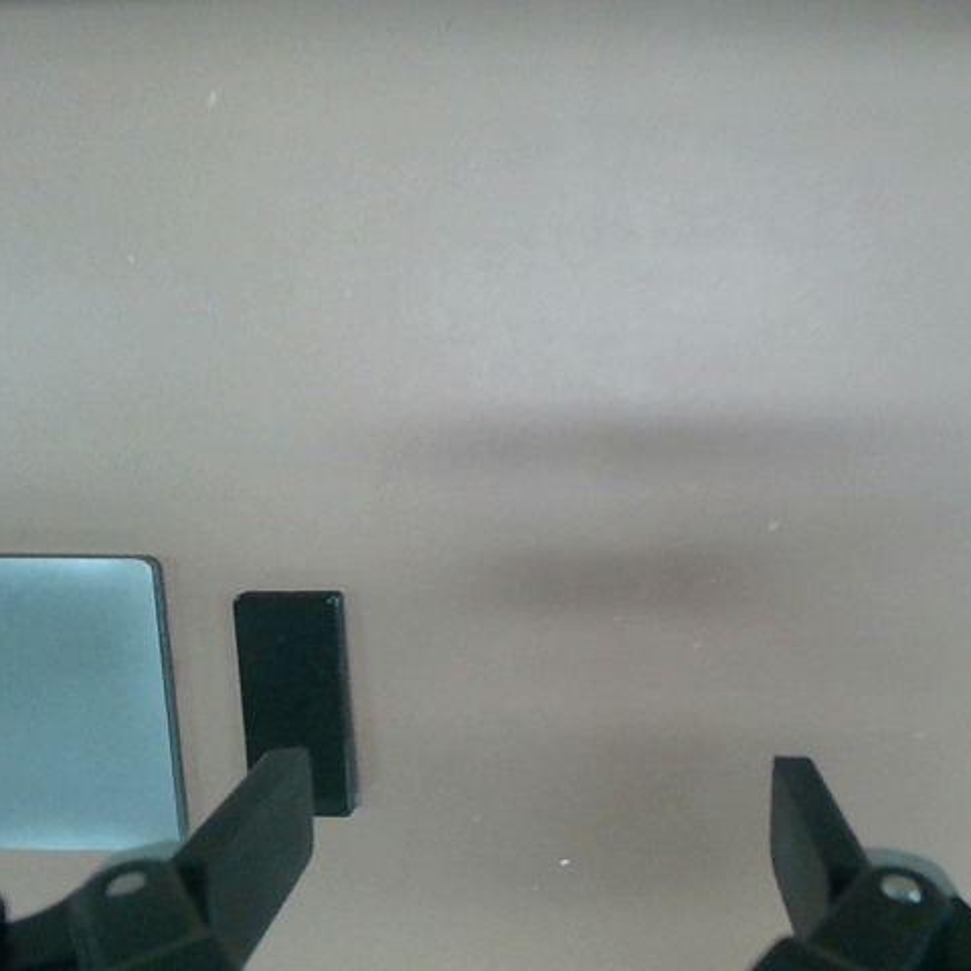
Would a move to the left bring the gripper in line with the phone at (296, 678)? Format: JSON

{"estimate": true}

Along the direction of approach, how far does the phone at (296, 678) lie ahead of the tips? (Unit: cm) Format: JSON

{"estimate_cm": 35.5}

